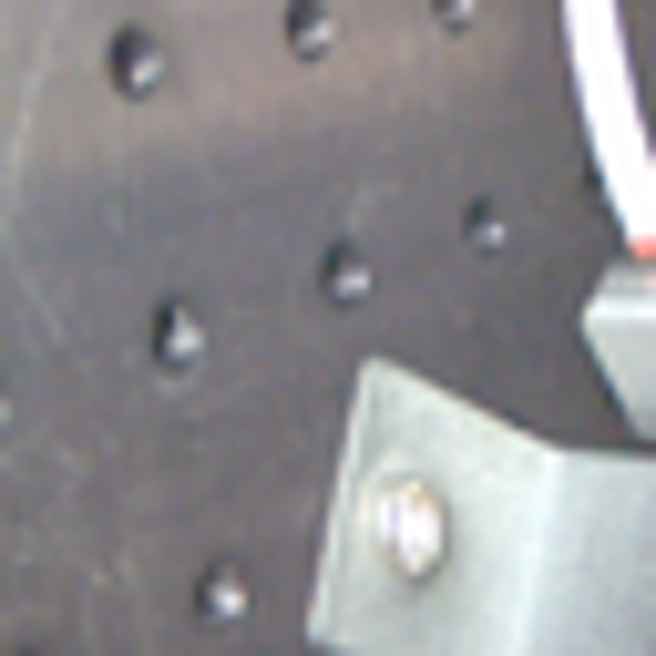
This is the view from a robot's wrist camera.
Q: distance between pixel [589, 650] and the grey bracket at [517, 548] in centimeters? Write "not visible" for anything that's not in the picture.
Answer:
It's about 1.6 cm.
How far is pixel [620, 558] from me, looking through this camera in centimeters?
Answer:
About 14.0 cm from the camera.
